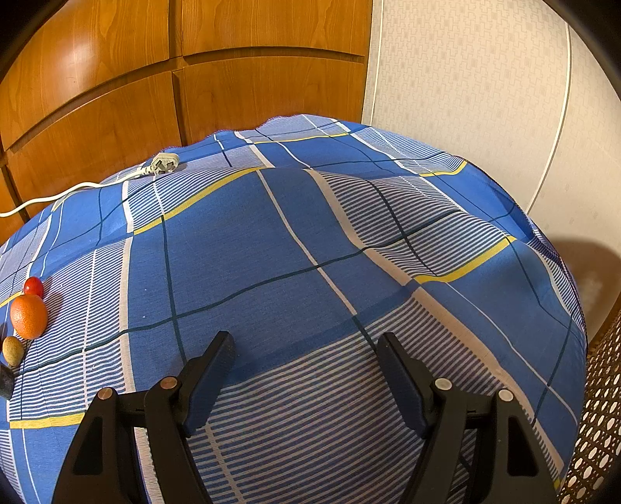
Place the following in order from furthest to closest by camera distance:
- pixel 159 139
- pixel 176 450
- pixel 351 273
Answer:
pixel 159 139, pixel 351 273, pixel 176 450

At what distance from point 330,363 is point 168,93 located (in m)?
0.435

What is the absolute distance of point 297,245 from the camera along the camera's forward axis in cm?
17.0

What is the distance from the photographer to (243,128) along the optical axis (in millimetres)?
379

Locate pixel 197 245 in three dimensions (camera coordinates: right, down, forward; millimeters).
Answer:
(-82, -19, 167)

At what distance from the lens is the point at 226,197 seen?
0.607 feet

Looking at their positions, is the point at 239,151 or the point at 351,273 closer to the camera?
the point at 351,273

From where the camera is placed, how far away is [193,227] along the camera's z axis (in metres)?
0.179

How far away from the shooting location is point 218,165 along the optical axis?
0.267 m

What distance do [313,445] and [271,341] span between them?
0.058 meters

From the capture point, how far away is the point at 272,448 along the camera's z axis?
82 millimetres

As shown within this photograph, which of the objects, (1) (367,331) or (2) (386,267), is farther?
(2) (386,267)

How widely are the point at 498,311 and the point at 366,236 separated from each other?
0.119 m

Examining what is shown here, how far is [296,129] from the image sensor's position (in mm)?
368

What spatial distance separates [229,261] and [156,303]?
57 millimetres

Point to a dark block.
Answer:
(5, 382)

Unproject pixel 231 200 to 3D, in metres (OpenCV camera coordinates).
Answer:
(-0.061, -0.058, 0.185)

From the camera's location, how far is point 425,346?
110 mm

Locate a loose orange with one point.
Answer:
[28, 316]
